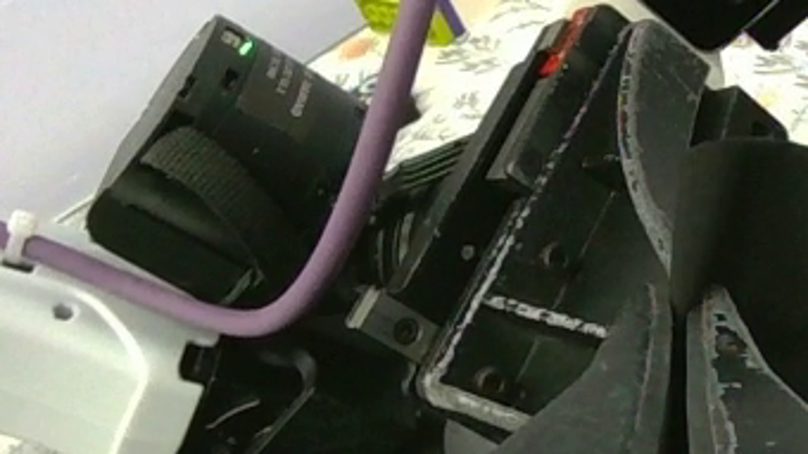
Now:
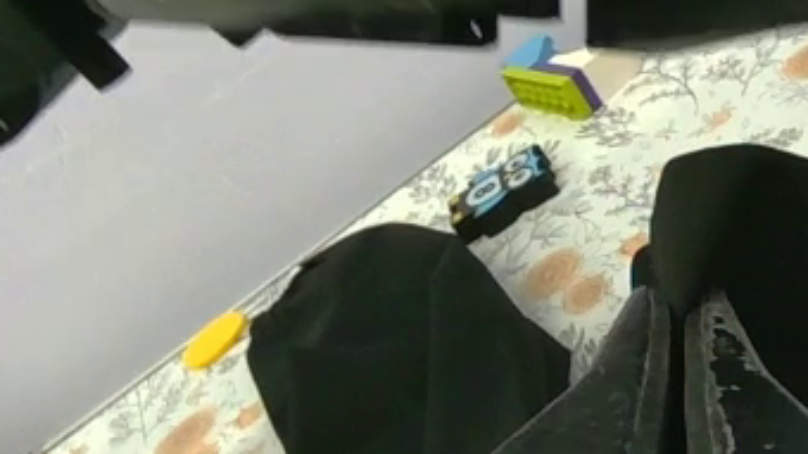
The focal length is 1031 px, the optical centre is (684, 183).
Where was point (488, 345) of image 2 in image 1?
hidden
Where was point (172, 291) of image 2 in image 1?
out of view
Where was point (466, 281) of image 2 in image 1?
hidden
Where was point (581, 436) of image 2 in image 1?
on the gripper
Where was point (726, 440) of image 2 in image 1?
on the gripper
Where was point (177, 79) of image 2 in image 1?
out of view
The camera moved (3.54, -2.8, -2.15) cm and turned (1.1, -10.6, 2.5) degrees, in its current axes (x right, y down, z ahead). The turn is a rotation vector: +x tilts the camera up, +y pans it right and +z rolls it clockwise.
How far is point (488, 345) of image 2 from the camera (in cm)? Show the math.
Same point in image 1: hidden, so can't triangulate
Estimated depth: about 46.4 cm
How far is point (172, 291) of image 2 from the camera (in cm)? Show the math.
Same point in image 1: out of view, so can't triangulate
Estimated depth: about 82.5 cm
